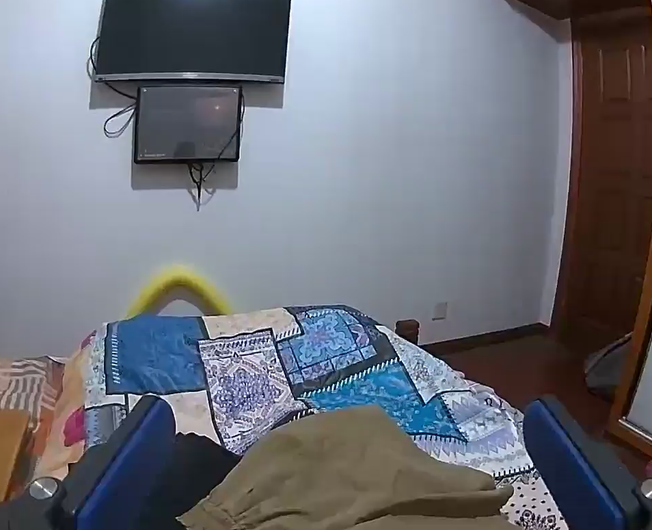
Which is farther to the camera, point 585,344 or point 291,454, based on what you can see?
point 585,344

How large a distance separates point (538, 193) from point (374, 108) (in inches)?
46.62

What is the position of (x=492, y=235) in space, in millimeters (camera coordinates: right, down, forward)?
(902, -165, 2161)

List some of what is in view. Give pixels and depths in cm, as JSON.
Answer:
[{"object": "black garment", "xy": [169, 509], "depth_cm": 47.6}, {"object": "patterned blue bedspread", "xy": [279, 359], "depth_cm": 88.0}]

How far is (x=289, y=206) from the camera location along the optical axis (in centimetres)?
170.6

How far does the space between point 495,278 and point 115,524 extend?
94.11 inches

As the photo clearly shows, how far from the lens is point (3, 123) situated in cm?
119.6

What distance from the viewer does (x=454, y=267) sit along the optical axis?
6.912 ft

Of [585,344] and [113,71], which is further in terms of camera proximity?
[585,344]

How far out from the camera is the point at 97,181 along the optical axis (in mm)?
1399

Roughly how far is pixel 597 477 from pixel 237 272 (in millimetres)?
1661

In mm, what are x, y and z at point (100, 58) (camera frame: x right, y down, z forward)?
(-828, -752, 1236)

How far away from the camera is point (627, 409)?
1.26m

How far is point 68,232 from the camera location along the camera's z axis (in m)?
1.39

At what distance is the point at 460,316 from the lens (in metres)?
2.20

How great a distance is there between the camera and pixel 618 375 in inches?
60.78

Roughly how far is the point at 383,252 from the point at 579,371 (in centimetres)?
127.1

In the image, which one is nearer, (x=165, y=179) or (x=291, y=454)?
(x=291, y=454)
